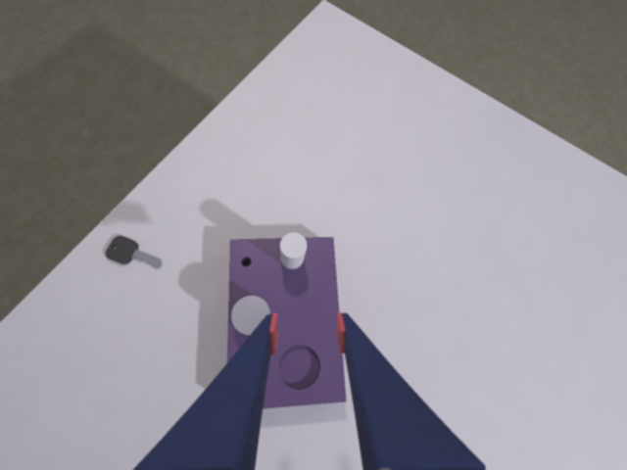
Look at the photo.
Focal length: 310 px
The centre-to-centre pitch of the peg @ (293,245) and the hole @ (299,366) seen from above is 86 millimeters.
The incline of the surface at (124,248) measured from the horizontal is 0°.
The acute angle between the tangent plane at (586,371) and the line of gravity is 90°.
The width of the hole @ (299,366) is 32 millimeters.
